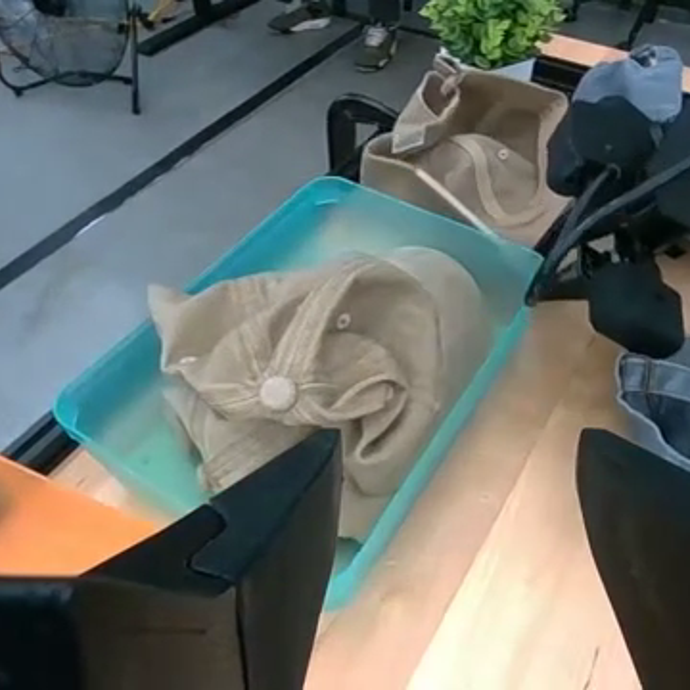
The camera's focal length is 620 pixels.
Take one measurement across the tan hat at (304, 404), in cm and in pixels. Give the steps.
True size ≈ 16.3 cm
Endpoints: (183, 423), (469, 379)
Size in pixels = √((469 − 183)² + (423 − 379)²) = 289 px
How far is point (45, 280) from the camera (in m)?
1.764
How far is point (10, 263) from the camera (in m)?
1.810
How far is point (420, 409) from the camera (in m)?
0.327
